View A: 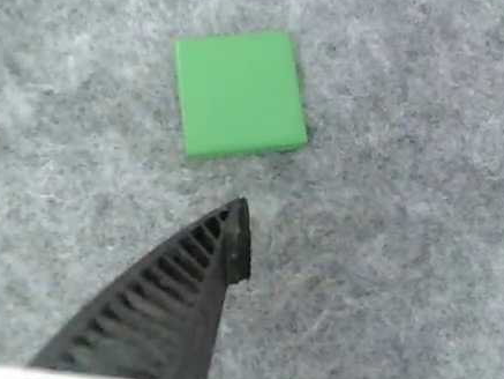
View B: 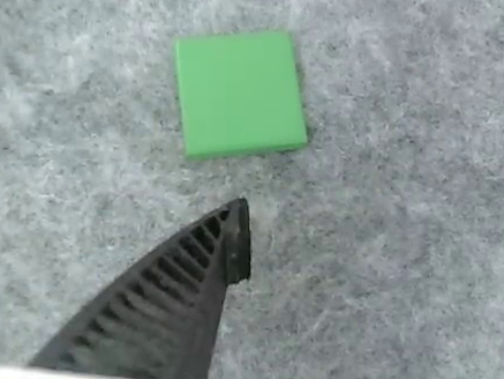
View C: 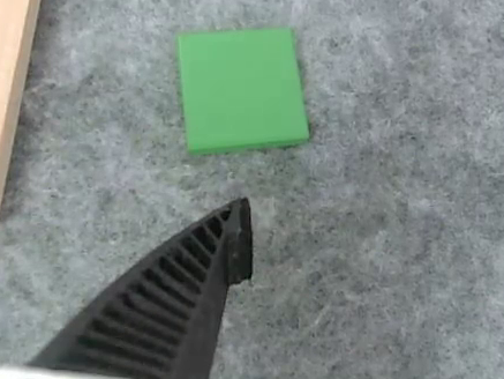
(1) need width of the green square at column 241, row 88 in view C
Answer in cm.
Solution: 3.6 centimeters
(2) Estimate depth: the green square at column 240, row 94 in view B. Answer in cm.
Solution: 15.6 centimeters
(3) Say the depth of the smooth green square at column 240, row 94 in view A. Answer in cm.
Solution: 15.6 centimeters
